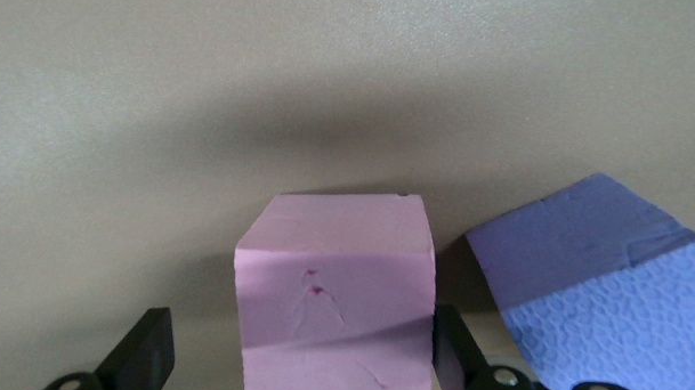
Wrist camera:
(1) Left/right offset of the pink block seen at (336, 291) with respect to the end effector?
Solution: Best guess: 12 mm right.
